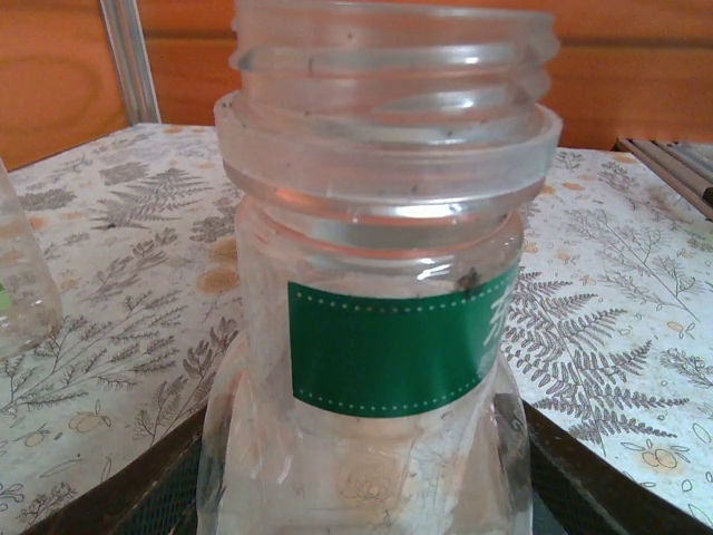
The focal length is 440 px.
how far away is pixel (152,136) from the camera in this shot Answer: around 60.3cm
Please tell me the depth of pixel (98,174) as seen from the camera. Answer: around 47.1cm
Answer this for the image: pixel (643,390) closer to the camera than pixel (167,330)? Reply YES or NO. Answer: YES
Pixel (166,508) is how far from pixel (167,330)? Answer: around 19.9cm
